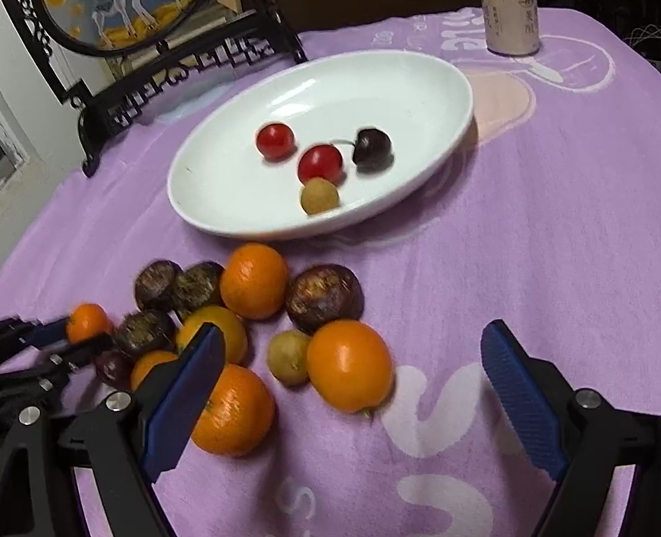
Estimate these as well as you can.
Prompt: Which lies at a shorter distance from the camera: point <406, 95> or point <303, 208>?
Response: Point <303, 208>.

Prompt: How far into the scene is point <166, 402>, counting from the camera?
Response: About 7.8 cm.

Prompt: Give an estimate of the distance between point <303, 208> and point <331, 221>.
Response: About 3.6 cm.

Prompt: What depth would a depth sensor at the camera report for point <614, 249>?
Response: About 14.9 cm.

